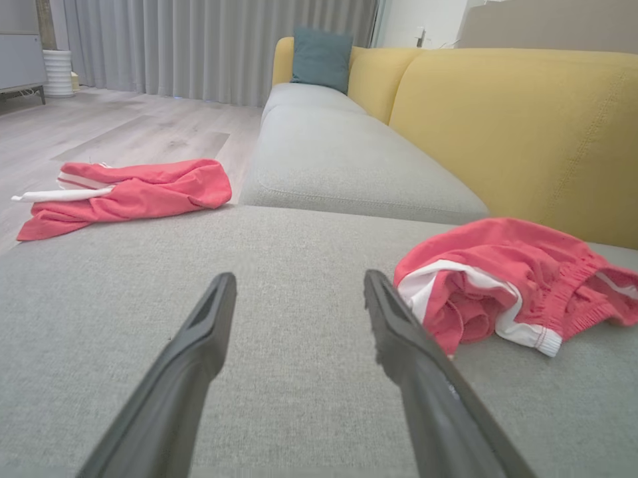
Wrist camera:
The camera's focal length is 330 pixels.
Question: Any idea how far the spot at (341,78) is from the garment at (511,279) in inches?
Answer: 105.6 inches

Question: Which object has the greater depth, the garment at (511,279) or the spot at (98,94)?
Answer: the spot at (98,94)

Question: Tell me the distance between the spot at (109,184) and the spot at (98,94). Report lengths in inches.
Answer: 136.8 inches

